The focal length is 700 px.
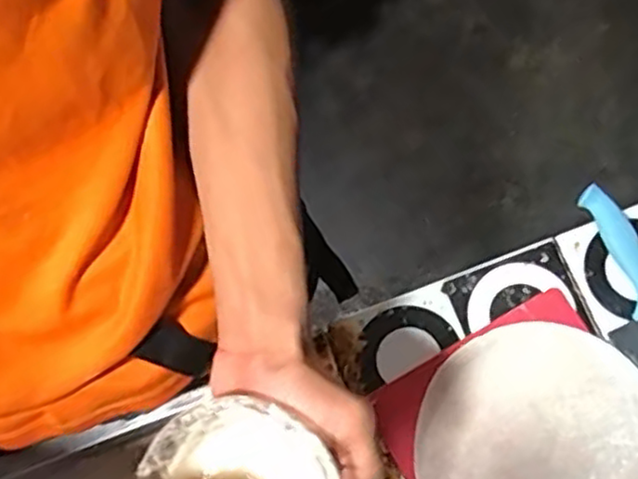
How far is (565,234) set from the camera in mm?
570

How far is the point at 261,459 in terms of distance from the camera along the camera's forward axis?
1.204 ft

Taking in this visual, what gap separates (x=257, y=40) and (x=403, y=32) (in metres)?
1.206

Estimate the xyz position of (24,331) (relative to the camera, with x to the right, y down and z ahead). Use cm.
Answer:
(-16.4, 5.3, 40.6)

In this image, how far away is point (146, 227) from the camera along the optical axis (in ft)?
1.342

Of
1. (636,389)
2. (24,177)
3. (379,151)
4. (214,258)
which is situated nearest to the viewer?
(24,177)

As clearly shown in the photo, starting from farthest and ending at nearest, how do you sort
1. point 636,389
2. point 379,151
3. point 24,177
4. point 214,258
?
point 379,151 > point 636,389 > point 214,258 > point 24,177

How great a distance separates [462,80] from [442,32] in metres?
0.114

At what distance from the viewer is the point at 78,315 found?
411 mm

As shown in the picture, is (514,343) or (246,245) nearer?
(246,245)

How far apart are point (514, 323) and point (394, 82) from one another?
3.358ft

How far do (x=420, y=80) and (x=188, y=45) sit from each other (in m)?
1.163

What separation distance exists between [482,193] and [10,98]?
120.6cm

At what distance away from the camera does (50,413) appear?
452 mm

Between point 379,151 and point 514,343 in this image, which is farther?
point 379,151

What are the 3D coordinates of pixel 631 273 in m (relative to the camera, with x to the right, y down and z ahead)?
(0.252, 0.027, 0.550)

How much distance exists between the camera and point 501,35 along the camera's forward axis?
1555 millimetres

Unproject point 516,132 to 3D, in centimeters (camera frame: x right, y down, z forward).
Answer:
(41.9, -22.5, 148.5)

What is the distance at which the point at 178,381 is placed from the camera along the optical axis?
0.470 metres

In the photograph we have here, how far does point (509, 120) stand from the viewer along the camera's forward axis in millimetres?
1497

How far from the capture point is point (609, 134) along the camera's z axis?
1438 millimetres

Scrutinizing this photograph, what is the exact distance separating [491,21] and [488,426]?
123.4 cm

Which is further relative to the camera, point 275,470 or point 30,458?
point 30,458
